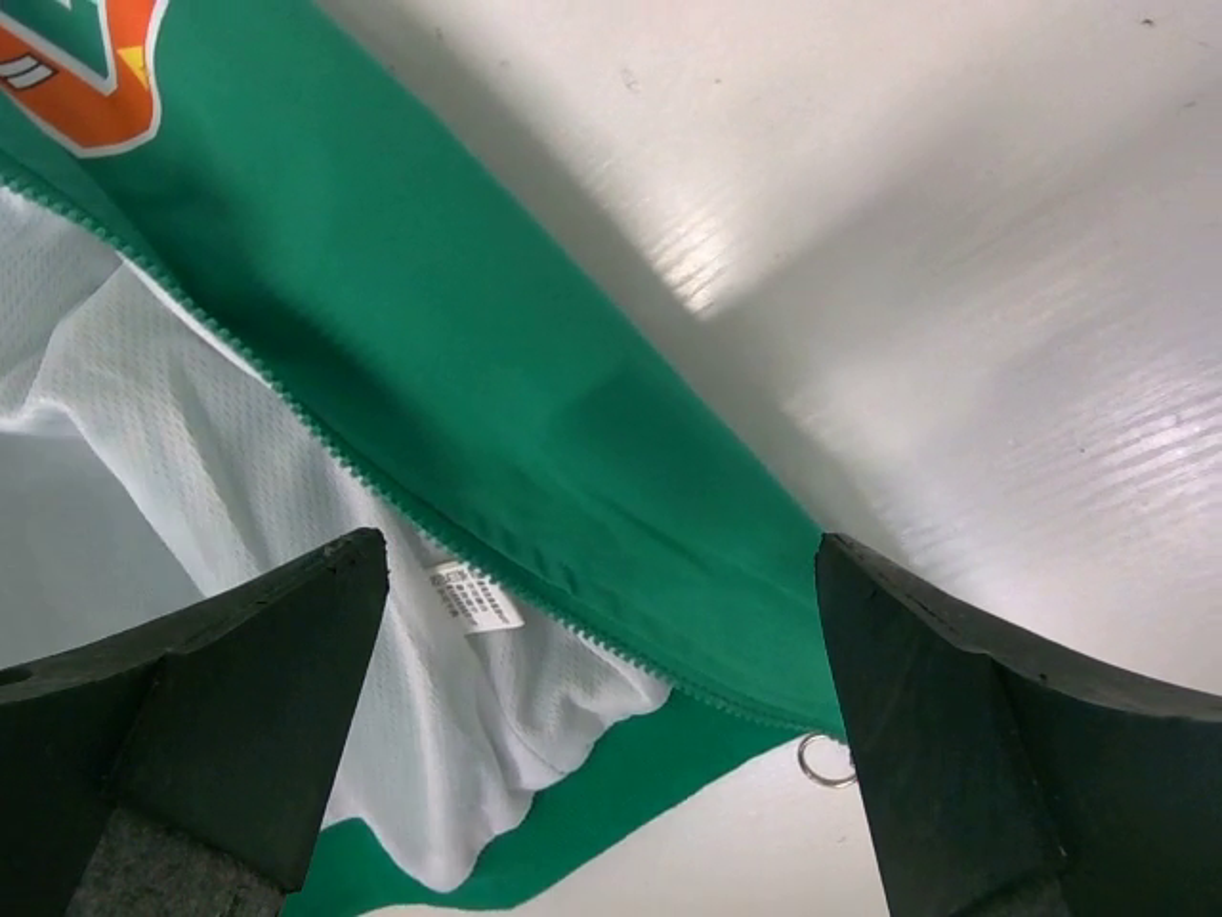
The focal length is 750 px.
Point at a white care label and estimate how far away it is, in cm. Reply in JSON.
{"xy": [470, 598], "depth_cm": 22.2}
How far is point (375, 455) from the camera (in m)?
0.192
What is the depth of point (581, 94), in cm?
20.7
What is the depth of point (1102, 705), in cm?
6.7
